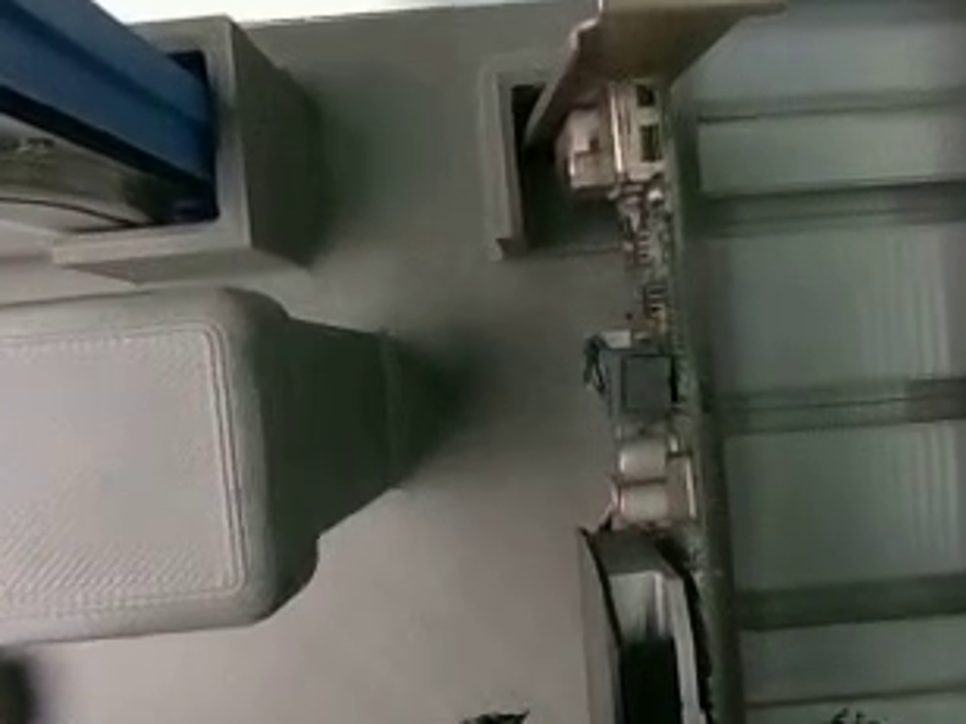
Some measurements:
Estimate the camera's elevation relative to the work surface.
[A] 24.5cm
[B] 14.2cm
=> [A]
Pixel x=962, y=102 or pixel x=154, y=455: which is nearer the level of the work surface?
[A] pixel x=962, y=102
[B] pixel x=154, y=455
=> [A]
